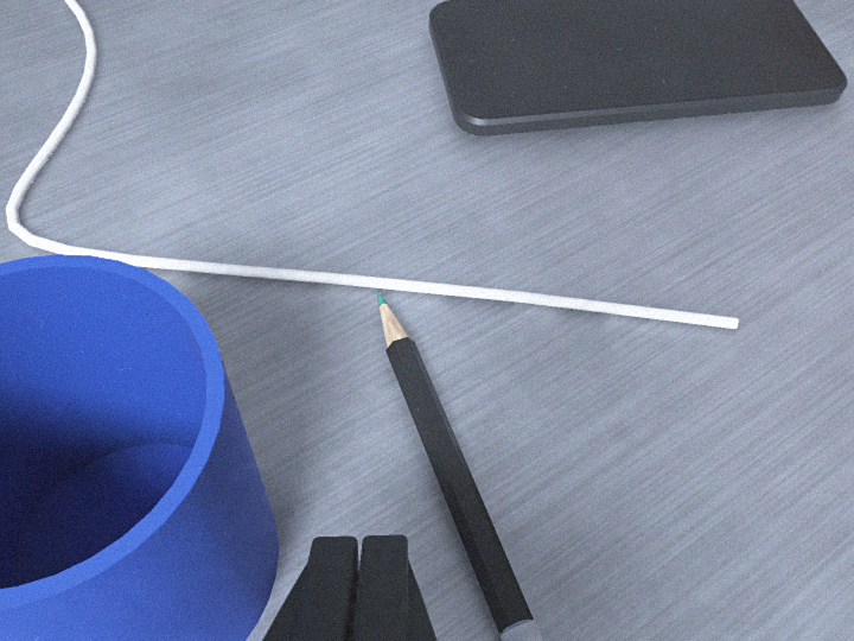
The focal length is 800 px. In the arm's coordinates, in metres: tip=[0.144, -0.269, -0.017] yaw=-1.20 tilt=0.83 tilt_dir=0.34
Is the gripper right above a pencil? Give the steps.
Pencil: at (458, 486)
Going straight down, the gripper lands at: (368, 634)
Error right in the picture ≈ 0.023 m
Error up in the picture ≈ 0.035 m
Picture right, in the arm's axes = (cos(yaw), sin(yaw)) = (cos(-1.20), sin(-1.20)) = (0.362, -0.932)
Picture up, in the arm's axes = (-sin(yaw), cos(yaw)) = (0.932, 0.362)
Move = error right × picture right + error up × picture up = 0.023 × (0.362, -0.932) + 0.035 × (0.932, 0.362) = (0.041, -0.009) m
Goal = tip + move = (0.144, -0.269) + (0.041, -0.009) = (0.185, -0.278) m
Length of the move = √(0.041² + (-0.009)²) = 0.042 m
Lined up (within 0.02 m)? 0.042 ≥ 0.02, so no
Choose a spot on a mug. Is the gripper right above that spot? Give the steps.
Mug: at (115, 456)
Going straight down, the gripper lands at: (368, 634)
Error right in the picture ≈ -0.068 m
Error up in the picture ≈ 0.046 m
Picture right, in the arm's axes = (cos(yaw), sin(yaw)) = (cos(-1.20), sin(-1.20)) = (0.362, -0.932)
Picture up, in the arm's axes = (-sin(yaw), cos(yaw)) = (0.932, 0.362)
Move = error right × picture right + error up × picture up = -0.068 × (0.362, -0.932) + 0.046 × (0.932, 0.362) = (0.018, 0.080) m
Goal = tip + move = (0.144, -0.269) + (0.018, 0.080) = (0.162, -0.189) m
Length of the move = √(0.018² + 0.080²) = 0.082 m
Lined up (within 0.02 m)? 0.082 ≥ 0.02, so no
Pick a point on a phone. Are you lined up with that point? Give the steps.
Phone: at (625, 61)
Going straight down, the gripper lands at: (368, 634)
Error right in the picture ≈ 0.096 m
Error up in the picture ≈ 0.208 m
Picture right, in the arm's axes = (cos(yaw), sin(yaw)) = (cos(-1.20), sin(-1.20)) = (0.362, -0.932)
Picture up, in the arm's axes = (-sin(yaw), cos(yaw)) = (0.932, 0.362)
Move = error right × picture right + error up × picture up = 0.096 × (0.362, -0.932) + 0.208 × (0.932, 0.362) = (0.229, -0.014) m
Goal = tip + move = (0.144, -0.269) + (0.229, -0.014) = (0.373, -0.283) m
Length of the move = √(0.229² + (-0.014)²) = 0.229 m
Lined up (within 0.02 m)? 0.229 ≥ 0.02, so no
